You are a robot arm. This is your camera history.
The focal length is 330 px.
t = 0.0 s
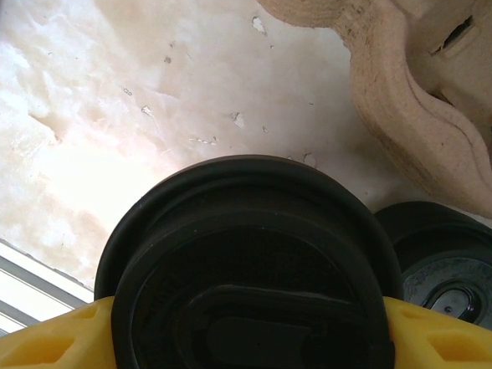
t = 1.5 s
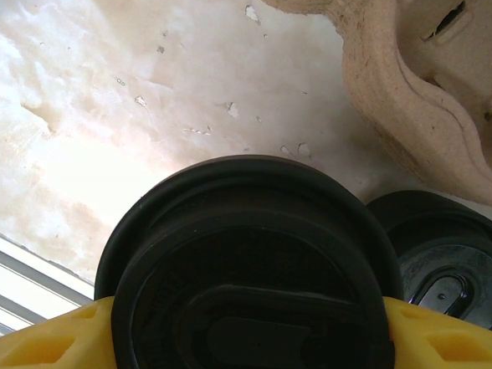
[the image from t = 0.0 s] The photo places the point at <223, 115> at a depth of 0.19 m.
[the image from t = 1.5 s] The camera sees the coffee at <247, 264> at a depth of 0.08 m.
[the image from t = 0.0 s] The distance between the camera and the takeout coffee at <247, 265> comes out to 0.08 m.
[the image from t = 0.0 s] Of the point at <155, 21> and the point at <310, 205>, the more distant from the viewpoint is the point at <155, 21>.
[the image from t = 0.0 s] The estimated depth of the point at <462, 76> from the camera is 0.14 m.
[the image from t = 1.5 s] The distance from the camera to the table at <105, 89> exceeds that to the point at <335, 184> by 0.11 m.
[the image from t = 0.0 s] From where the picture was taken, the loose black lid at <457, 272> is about 0.15 m away.
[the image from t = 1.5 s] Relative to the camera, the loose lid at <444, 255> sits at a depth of 0.15 m.
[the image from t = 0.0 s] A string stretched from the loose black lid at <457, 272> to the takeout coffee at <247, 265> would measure 0.13 m.
